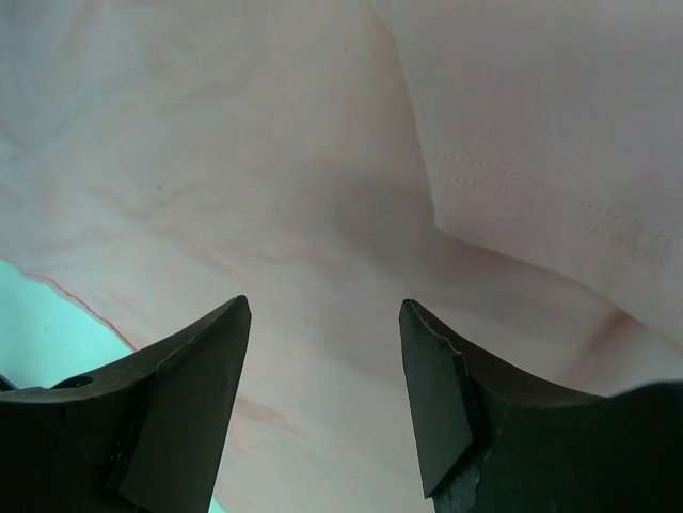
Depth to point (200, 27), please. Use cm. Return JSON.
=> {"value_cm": 19.3}
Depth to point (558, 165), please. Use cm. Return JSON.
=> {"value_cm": 13.8}
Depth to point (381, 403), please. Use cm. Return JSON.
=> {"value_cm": 21.0}
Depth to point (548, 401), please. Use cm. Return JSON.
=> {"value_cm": 6.6}
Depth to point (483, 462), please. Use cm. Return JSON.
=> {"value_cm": 7.0}
